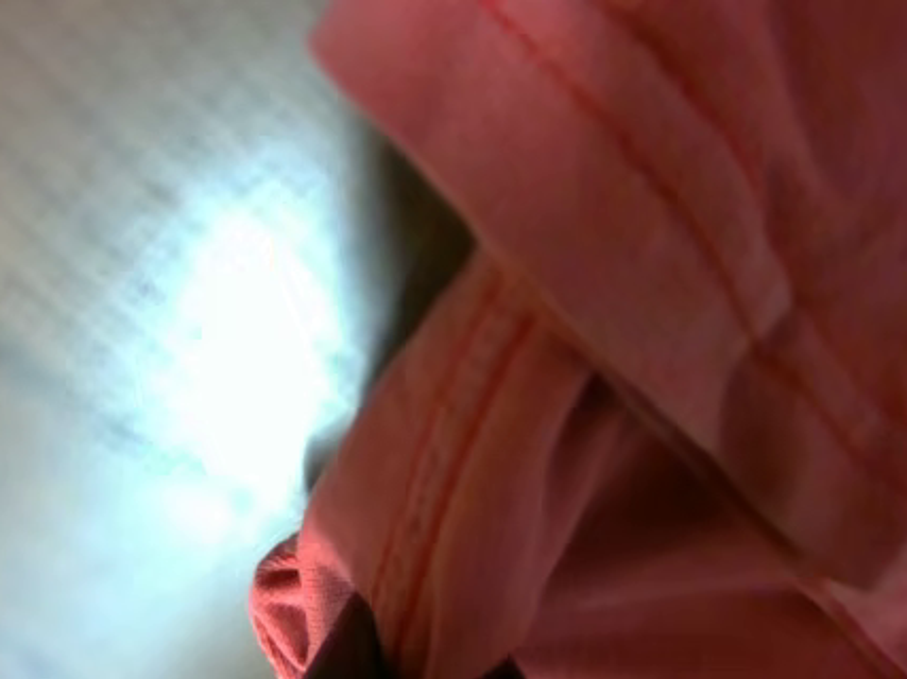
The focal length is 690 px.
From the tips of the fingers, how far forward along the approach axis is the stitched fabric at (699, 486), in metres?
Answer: 0.02 m
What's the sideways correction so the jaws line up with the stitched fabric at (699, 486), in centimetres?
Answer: right: 5 cm
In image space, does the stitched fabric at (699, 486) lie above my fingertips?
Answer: yes
